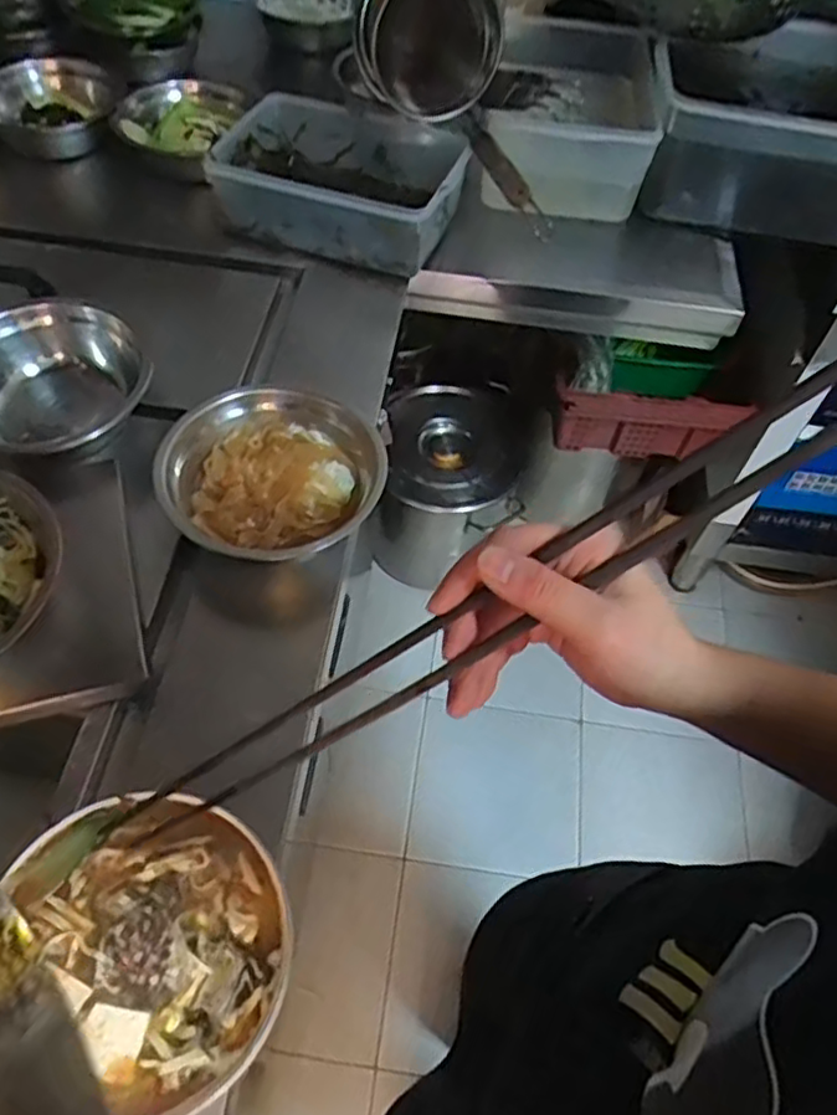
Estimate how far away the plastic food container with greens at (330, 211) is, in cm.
88.7
